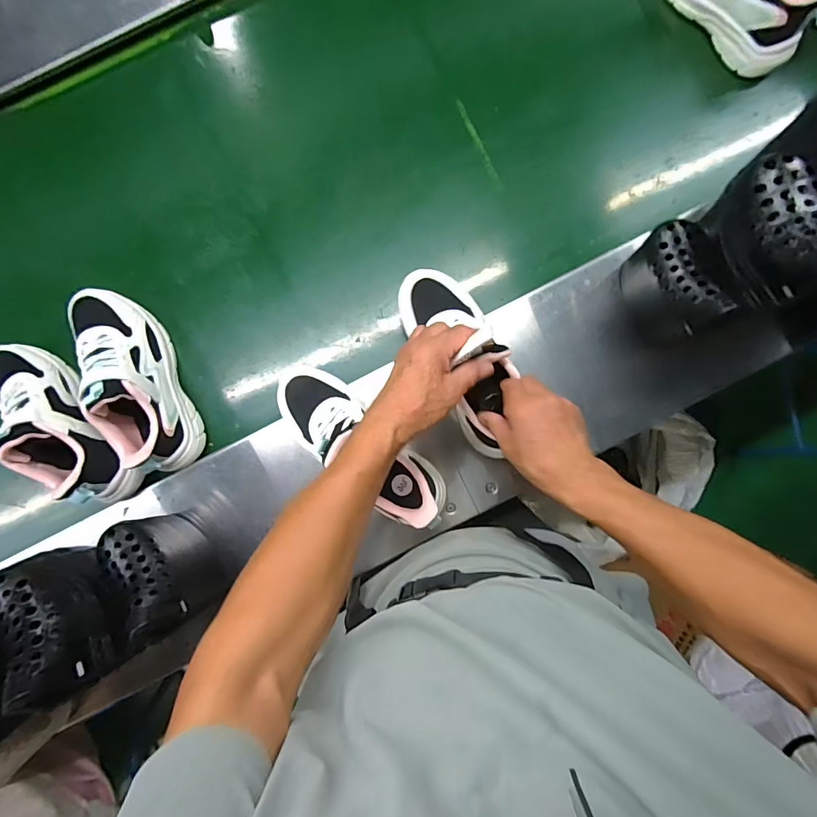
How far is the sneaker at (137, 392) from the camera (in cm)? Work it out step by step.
Opposite edges: (91, 288), (164, 472)
Physical size across the line of sight ≈ 25.2 cm
Size in pixels = sqrt((164 - 91)^2 + (472 - 288)^2) = 198 px
Focal length ≈ 430 px
Distance from the camera = focal length * physical size / size in pixels = 430 * 25.2 / 198 = 54.7 cm
